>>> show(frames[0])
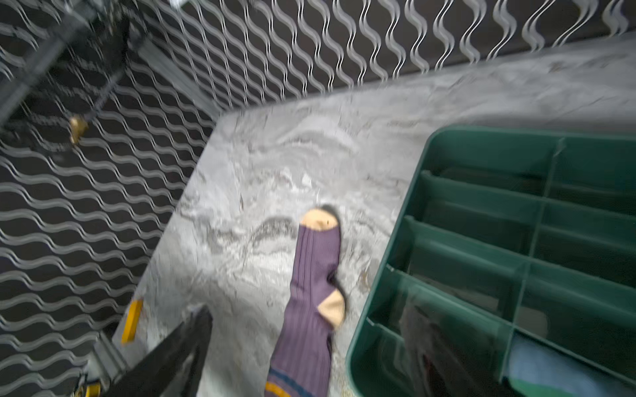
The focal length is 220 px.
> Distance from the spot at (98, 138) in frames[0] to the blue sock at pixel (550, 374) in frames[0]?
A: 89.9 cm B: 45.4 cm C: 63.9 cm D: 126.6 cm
A
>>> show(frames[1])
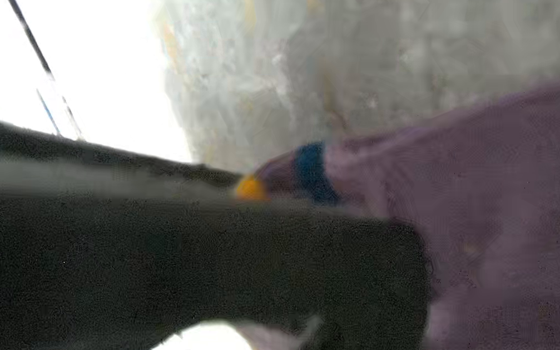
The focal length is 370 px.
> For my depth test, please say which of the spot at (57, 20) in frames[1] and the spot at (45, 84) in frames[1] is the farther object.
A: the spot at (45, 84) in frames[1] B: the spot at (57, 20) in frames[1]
A
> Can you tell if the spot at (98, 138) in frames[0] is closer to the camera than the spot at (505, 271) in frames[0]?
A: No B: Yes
A
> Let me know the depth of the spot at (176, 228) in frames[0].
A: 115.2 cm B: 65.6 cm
B
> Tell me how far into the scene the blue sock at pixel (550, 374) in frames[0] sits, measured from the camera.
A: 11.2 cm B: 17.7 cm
B
